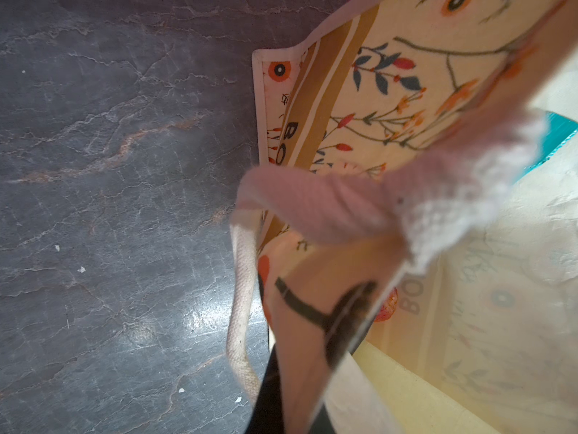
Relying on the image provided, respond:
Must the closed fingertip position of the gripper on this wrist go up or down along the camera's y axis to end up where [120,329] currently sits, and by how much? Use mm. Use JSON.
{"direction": "down", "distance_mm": 68}

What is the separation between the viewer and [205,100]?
0.27m

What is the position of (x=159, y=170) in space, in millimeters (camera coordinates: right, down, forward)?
(-139, -46, 261)

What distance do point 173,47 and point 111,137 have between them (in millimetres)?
105

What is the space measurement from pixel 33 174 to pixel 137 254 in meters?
0.11

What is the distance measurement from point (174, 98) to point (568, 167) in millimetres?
367

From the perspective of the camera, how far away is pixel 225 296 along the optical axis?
30.9 cm

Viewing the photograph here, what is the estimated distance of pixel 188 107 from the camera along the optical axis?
260 mm

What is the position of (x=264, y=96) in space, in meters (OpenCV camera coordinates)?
(-0.029, -0.131, 0.283)

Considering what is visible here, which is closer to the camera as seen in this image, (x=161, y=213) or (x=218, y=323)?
(x=161, y=213)

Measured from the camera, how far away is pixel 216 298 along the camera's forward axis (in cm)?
30.6

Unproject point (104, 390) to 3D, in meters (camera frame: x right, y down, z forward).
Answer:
(-0.210, 0.185, 0.278)

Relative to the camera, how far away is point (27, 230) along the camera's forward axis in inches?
9.11

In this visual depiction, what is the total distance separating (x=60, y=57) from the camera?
0.721 feet

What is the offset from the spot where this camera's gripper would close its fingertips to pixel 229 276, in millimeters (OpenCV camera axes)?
(-73, 20, 212)

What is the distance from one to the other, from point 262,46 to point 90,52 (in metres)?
0.17

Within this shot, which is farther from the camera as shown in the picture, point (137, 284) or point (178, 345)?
point (178, 345)

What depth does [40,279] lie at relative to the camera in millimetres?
241

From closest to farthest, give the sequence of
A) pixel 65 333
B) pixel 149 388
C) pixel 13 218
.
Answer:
pixel 13 218 → pixel 65 333 → pixel 149 388

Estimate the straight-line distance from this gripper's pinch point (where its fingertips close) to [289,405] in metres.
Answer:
0.03

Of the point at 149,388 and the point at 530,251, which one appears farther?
the point at 149,388

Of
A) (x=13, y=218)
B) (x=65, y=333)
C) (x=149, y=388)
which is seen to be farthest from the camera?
(x=149, y=388)

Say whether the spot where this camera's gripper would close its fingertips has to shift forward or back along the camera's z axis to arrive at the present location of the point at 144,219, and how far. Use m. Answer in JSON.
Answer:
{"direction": "forward", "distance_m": 0.169}

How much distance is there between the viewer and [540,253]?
241 mm

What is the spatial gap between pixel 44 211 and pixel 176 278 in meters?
0.14

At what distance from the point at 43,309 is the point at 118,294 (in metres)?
0.07

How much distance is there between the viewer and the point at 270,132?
291 mm
